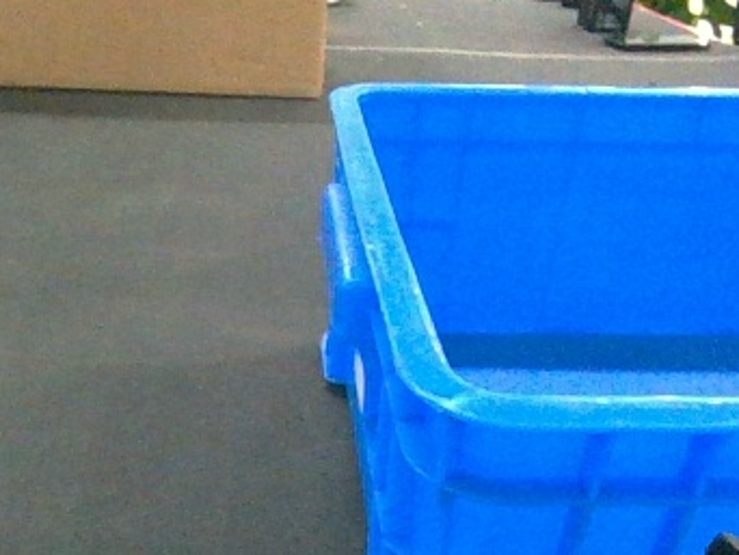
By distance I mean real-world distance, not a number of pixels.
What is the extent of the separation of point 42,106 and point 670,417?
0.975m

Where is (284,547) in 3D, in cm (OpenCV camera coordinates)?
(-4.0, 12.7, 39.9)

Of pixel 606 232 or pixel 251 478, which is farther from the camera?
pixel 606 232

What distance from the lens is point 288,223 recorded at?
0.776 meters

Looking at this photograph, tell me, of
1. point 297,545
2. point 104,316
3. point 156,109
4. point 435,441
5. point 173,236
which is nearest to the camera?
point 435,441

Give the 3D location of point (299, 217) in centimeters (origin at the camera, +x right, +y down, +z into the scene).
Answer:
(-6.4, -5.3, 79.3)

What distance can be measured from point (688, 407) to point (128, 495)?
28.8 centimetres

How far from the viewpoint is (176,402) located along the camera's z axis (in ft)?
1.654

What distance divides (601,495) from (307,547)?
193 millimetres

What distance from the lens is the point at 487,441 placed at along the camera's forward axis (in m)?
0.233

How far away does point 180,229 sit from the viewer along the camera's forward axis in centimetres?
74.6

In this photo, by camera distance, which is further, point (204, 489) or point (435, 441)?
point (204, 489)

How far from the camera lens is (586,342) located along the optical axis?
580 millimetres

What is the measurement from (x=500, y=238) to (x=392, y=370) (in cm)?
30.9

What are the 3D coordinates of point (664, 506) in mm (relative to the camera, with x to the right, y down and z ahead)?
(81, 64, 248)

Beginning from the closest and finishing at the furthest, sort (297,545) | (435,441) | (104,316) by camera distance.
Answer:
(435,441) < (297,545) < (104,316)

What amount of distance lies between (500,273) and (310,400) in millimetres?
144

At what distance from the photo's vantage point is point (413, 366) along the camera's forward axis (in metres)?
0.244

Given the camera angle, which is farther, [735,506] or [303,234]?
[303,234]

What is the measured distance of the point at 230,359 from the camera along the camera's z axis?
55.5cm

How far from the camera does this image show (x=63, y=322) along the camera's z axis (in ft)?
1.921

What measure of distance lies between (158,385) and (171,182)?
0.369 m

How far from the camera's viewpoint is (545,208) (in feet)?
1.788
